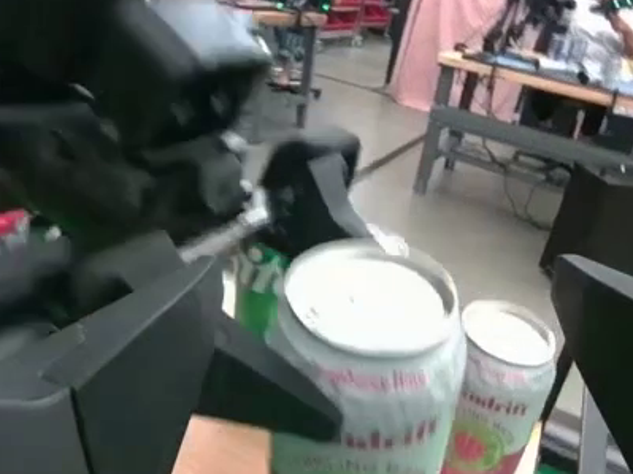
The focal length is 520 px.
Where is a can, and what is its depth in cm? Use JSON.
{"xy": [365, 330], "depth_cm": 14.9}
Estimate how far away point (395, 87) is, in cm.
516.8
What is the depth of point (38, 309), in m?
0.146
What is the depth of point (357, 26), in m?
5.778
